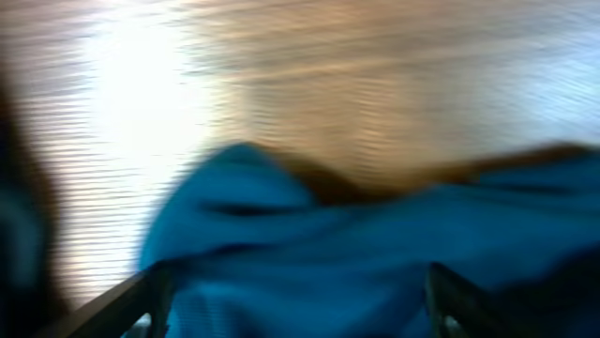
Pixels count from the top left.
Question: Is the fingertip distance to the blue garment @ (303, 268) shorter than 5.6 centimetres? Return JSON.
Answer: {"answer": true}

